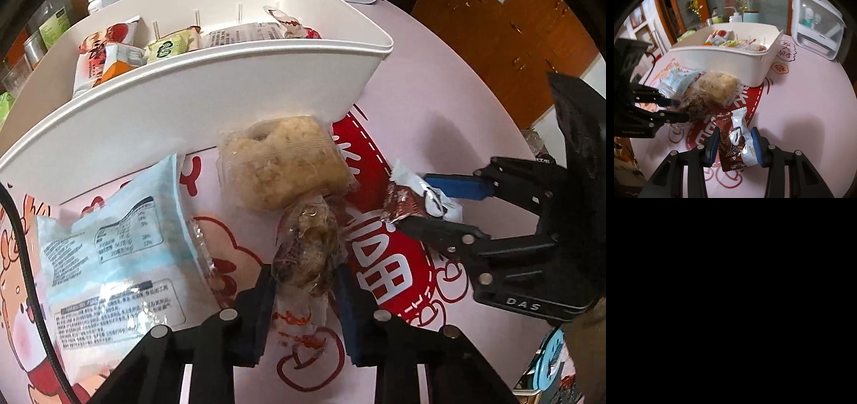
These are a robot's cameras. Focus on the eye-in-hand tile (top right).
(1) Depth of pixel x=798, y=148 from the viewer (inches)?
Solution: Approximately 4.5 inches
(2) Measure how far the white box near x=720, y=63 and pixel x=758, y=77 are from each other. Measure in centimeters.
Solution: Approximately 7.4 centimeters
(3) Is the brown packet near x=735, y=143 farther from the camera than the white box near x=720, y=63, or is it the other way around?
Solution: The white box
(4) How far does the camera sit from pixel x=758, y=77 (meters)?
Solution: Approximately 0.153 meters
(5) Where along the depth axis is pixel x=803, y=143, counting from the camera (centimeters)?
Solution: Approximately 11.7 centimeters
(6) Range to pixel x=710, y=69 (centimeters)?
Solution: Approximately 19.6 centimeters
